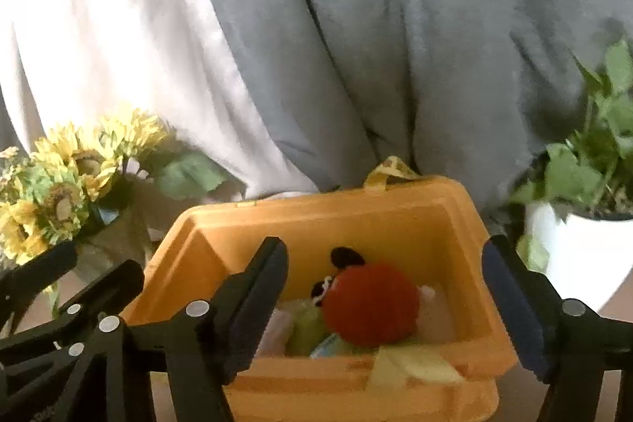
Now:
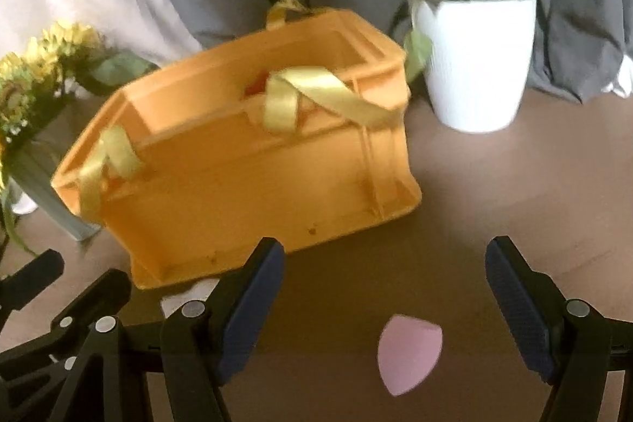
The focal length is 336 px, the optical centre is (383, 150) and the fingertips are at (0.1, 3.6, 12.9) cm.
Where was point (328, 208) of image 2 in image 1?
[404, 403]
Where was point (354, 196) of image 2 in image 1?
[432, 397]
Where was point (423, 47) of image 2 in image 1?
[540, 260]
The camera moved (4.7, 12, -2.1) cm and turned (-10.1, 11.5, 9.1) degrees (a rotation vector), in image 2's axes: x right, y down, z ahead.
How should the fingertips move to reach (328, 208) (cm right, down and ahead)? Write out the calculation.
In image 1: (404, 403)
Lens distortion: too large to triangulate
Depth: about 26.5 cm
Right of the camera: about -4.5 cm
Down from the camera: about 4.7 cm
From the fingertips = (right, down, depth) - fingertips = (-4.5, 4.7, 26.5) - (0.1, 3.6, 12.9) = (-4.6, 1.1, 13.6) cm
Between the fingers? no
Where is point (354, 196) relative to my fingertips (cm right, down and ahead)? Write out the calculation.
In image 1: (432, 397)
Lens distortion: too large to triangulate
Depth: about 26.7 cm
Right of the camera = (x - centre x) * depth / focal length = (354 - 383) * 26.7 / 336 = -2.3 cm
Down from the camera = (y - centre y) * depth / focal length = (196 - 150) * 26.7 / 336 = 3.7 cm
From the fingertips = (right, down, depth) - fingertips = (-2.3, 3.7, 26.7) - (0.1, 3.6, 12.9) = (-2.4, 0.1, 13.8) cm
Between the fingers? no
